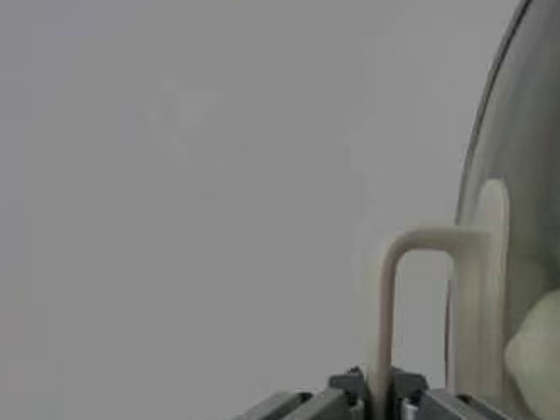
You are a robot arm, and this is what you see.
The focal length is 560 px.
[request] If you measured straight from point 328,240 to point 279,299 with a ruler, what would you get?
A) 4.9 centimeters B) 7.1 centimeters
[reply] B
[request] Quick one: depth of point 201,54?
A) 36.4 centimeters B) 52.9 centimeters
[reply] B
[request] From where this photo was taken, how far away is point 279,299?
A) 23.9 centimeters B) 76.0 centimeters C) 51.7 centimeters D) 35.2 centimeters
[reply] C
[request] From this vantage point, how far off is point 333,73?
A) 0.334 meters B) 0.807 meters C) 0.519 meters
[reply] C
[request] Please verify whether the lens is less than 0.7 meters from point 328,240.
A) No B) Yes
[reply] B
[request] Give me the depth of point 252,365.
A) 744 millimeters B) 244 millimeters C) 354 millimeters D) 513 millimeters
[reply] D
